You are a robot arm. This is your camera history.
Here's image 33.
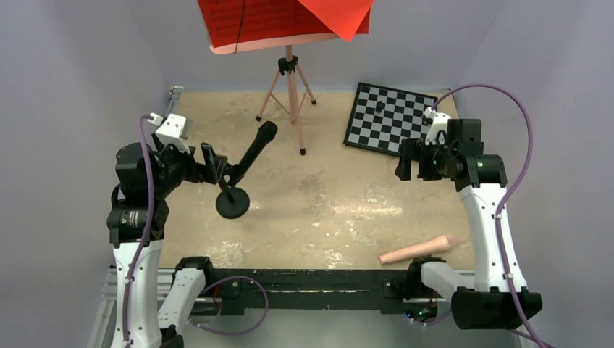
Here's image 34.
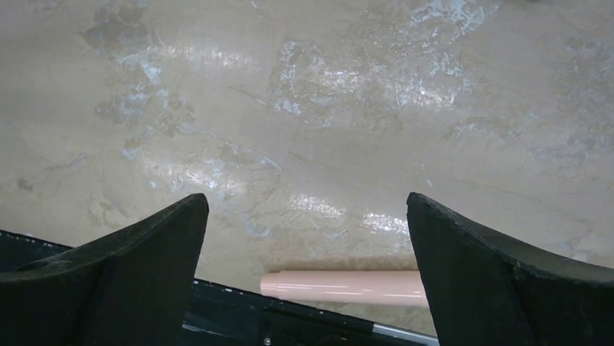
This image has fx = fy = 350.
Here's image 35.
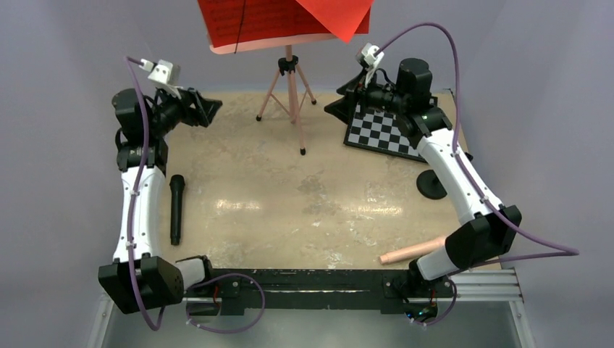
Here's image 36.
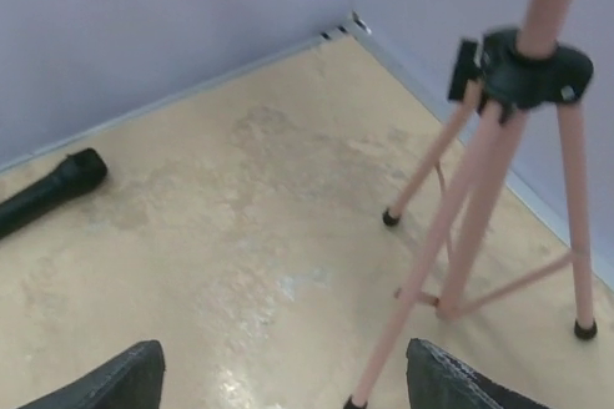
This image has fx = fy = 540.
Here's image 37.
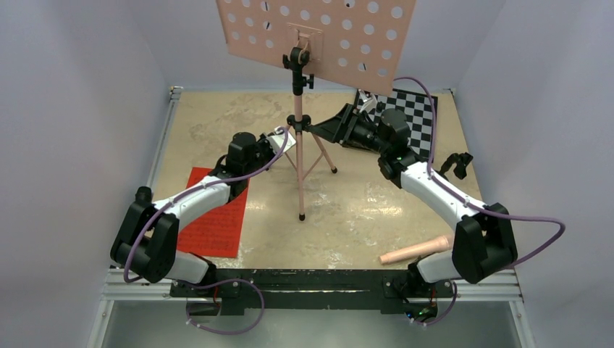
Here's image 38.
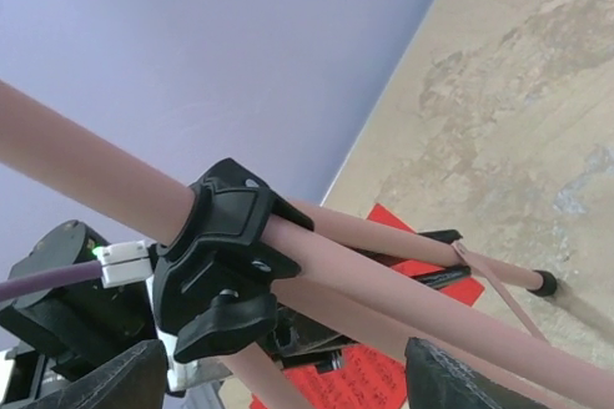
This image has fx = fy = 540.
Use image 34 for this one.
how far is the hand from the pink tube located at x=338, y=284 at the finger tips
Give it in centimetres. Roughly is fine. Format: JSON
{"estimate_cm": 25}
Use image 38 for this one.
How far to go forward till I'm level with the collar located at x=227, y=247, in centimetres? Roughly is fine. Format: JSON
{"estimate_cm": 3}
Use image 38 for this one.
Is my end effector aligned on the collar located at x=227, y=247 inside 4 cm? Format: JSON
{"estimate": true}
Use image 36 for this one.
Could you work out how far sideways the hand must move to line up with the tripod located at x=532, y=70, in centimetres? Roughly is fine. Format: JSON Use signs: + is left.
{"left_cm": -13}
